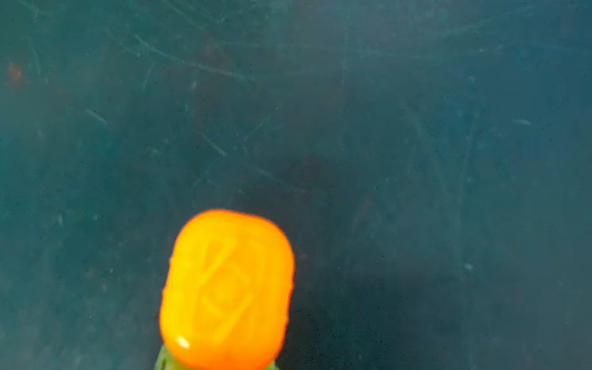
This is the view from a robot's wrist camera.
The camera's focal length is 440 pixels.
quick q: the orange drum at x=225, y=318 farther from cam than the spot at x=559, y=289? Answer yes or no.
no
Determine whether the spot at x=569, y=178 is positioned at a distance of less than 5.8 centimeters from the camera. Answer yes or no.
no
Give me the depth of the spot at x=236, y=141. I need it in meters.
Its depth is about 0.128 meters.
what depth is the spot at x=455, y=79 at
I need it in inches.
5.2 inches or so.
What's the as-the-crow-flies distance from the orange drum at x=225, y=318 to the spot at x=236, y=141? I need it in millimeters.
58 millimeters or so.
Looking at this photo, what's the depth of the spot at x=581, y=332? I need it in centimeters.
Looks like 11.6 centimeters.
